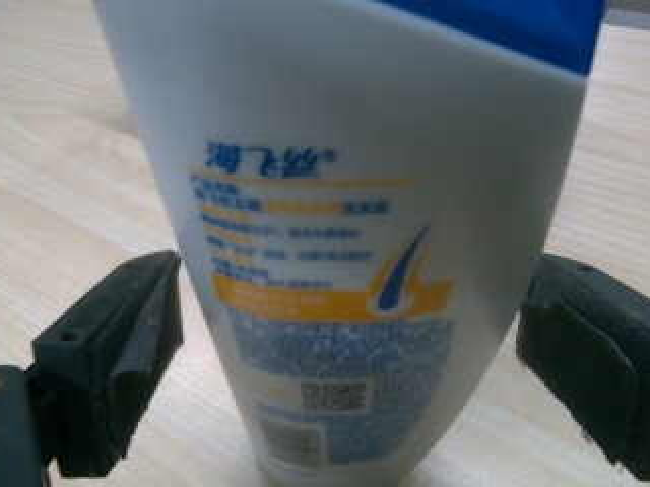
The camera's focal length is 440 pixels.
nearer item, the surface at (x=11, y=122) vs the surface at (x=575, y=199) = the surface at (x=575, y=199)
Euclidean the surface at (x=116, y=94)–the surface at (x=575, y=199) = 0.311 m
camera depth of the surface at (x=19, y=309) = 0.187 m
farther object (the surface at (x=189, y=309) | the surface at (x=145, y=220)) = the surface at (x=145, y=220)
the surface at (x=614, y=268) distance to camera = 0.200 m
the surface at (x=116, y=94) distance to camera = 0.321 m
